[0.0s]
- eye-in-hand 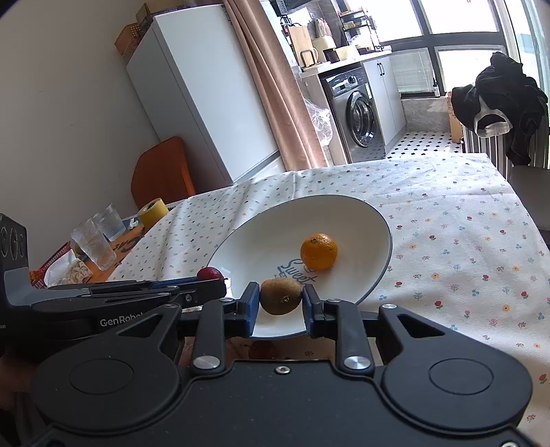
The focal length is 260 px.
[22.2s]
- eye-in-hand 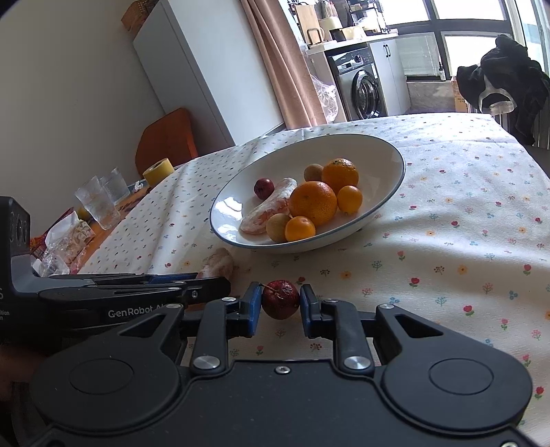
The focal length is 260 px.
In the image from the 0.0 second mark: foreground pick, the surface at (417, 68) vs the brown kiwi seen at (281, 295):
The brown kiwi seen at (281, 295)
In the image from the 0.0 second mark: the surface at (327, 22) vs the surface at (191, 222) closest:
The surface at (191, 222)
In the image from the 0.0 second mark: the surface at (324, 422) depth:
0.04 metres
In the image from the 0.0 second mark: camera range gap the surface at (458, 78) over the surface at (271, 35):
0.76 metres
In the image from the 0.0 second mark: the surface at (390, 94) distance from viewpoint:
2.10 metres
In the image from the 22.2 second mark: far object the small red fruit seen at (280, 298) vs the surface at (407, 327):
The small red fruit seen at (280, 298)
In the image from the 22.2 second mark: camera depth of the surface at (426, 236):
0.19 metres
